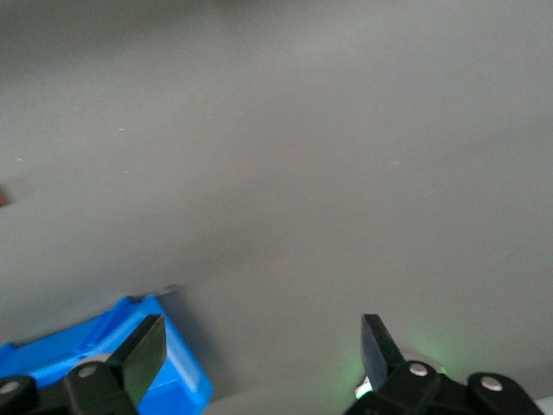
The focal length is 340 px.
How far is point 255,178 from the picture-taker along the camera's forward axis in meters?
0.57

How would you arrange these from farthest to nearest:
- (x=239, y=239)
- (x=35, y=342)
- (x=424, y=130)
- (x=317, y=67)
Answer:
1. (x=35, y=342)
2. (x=239, y=239)
3. (x=424, y=130)
4. (x=317, y=67)

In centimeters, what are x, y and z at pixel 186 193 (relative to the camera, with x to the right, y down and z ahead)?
(-16.0, -2.7, 57.8)

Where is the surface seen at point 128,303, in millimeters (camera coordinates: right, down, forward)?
(-287, 182, 635)

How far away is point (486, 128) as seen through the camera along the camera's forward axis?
1.829ft

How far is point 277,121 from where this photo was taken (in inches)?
21.29

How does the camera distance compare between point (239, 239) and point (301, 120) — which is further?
point (239, 239)

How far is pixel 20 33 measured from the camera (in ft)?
1.58

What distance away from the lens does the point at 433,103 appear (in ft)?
1.77

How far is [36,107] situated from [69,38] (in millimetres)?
121

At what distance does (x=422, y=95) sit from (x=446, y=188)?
172 mm

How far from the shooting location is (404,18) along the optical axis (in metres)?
0.49

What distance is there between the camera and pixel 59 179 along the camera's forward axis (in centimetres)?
56.1

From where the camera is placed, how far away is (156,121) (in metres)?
0.53

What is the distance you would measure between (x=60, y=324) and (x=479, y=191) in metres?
0.84

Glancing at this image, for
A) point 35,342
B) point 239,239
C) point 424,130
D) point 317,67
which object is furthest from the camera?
point 35,342

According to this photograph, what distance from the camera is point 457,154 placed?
57.2 cm

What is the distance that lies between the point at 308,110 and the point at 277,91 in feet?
0.18

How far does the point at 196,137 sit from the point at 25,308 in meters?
0.49

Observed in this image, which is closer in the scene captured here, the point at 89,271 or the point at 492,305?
the point at 89,271

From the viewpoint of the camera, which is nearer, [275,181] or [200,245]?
[275,181]

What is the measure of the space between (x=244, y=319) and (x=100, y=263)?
0.969 ft

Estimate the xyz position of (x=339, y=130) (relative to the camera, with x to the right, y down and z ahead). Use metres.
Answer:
(0.099, -0.128, 0.550)
